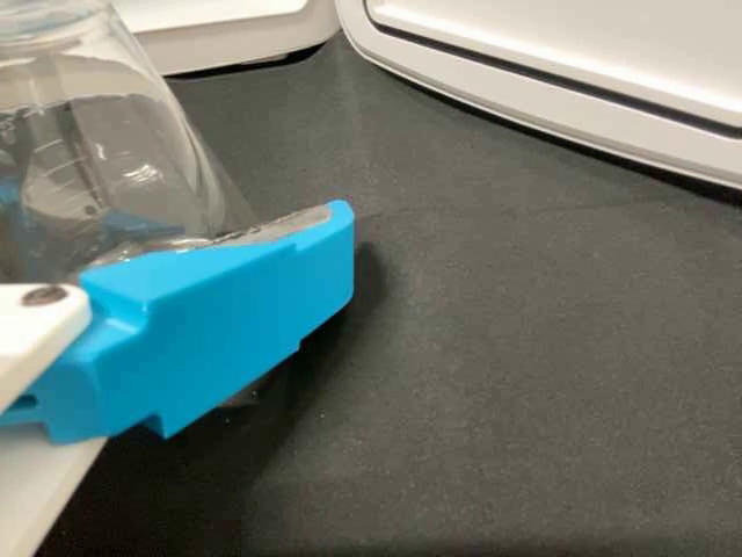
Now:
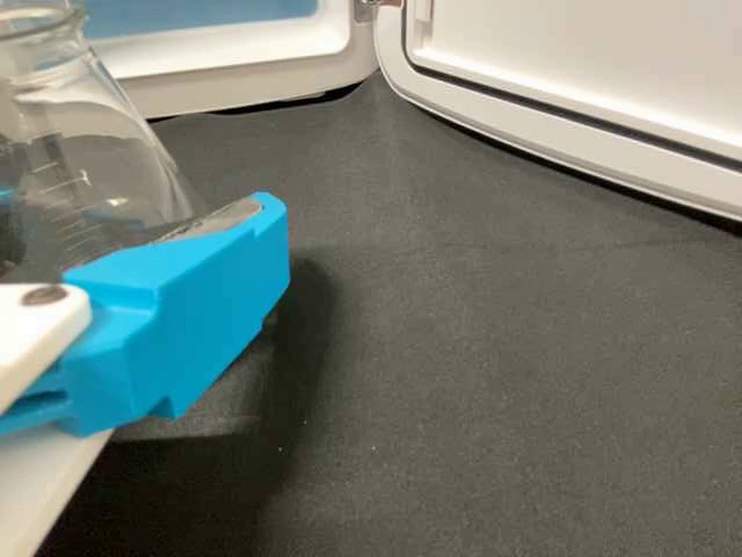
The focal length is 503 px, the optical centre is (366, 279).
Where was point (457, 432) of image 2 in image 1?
[407, 396]
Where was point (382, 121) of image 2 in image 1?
[344, 83]
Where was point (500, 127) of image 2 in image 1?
[463, 87]
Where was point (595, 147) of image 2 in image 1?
[557, 107]
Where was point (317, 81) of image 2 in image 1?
[278, 43]
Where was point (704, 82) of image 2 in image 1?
[664, 35]
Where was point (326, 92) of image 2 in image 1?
[288, 54]
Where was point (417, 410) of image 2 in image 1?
[368, 375]
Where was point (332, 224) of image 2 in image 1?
[288, 190]
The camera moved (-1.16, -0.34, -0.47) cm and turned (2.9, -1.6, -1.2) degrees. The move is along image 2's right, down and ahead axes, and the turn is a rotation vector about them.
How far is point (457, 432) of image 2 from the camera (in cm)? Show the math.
In image 1: (407, 396)
Lens distortion: small
Without the rotation = (407, 396) rotated by (-2.9, 1.6, 1.2) degrees = (419, 425)
Shift in x = 419 - 457 = -38 px
Pixels from centre = 419 - 366 = 53 px
Depth = (focal length * move right - pixels from centre * move ahead) / shift = (503 * (-1.16) - 53 * (-0.47)) / (-38) = (-583.48 - (-24.91)) / (-38) = -558.57 / (-38) = 14.7 cm
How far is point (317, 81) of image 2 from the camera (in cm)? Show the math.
In image 1: (278, 43)
Lens distortion: small
Without the rotation = (278, 43) rotated by (-2.9, 1.6, 1.2) degrees = (299, 73)
Shift in x = 299 - 317 = -18 px
Pixels from centre = 299 - 366 = -67 px
Depth = (focal length * move right - pixels from centre * move ahead) / shift = (503 * (-1.16) - (-67) * (-0.47)) / (-18) = (-583.48 - 31.49) / (-18) = -614.97 / (-18) = 34.2 cm
